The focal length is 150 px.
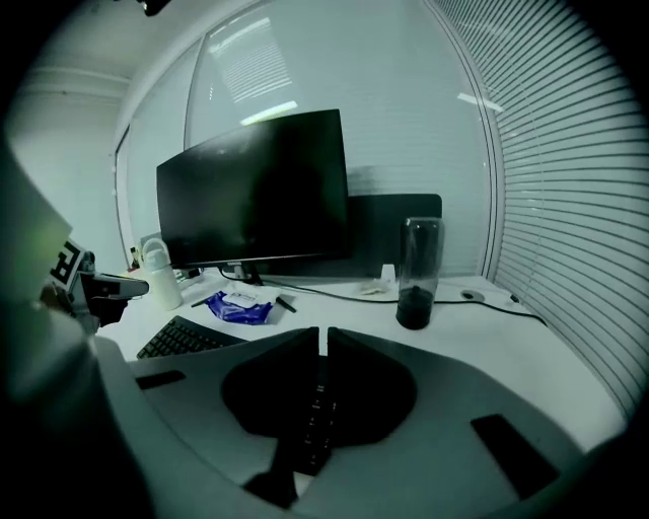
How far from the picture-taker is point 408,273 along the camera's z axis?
0.812 feet

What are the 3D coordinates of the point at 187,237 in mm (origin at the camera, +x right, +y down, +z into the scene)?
(-417, -51, 369)

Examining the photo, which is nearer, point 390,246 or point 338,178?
point 338,178

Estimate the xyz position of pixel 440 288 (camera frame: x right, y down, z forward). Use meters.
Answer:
(0.327, 0.096, 0.370)

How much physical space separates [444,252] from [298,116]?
579 millimetres

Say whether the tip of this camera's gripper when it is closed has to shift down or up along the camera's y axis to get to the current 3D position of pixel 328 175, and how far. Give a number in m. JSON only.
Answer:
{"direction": "up", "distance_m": 0.232}

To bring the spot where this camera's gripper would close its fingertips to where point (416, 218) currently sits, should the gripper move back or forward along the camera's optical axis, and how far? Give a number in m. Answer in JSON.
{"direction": "forward", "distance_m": 0.121}

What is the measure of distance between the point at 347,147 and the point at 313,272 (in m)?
0.414

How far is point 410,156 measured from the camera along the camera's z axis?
0.380 metres

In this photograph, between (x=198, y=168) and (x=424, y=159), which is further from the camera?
(x=424, y=159)

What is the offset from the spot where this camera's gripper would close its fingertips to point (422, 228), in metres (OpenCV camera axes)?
(0.158, -0.094, 0.107)

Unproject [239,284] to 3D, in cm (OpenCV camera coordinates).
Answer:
(-25.1, 8.7, 41.1)

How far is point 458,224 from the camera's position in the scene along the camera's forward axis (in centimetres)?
39.5

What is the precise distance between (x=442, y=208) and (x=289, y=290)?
1.759 feet

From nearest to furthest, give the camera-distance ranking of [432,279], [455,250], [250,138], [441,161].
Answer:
[432,279]
[250,138]
[441,161]
[455,250]

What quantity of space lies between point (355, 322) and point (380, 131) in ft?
1.748

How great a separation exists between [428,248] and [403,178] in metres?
0.300

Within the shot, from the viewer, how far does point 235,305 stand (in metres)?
0.318

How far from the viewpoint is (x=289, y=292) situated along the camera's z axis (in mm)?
434

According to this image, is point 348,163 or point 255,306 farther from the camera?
point 348,163

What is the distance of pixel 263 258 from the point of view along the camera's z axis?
0.374 meters

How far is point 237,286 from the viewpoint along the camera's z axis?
40.0 centimetres

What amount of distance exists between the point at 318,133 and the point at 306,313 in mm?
422

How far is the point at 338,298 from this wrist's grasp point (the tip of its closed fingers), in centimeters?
28.8

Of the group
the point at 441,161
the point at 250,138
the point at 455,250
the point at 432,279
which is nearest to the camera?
the point at 432,279

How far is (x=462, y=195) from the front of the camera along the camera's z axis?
1.203ft

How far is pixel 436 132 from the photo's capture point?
1.088ft
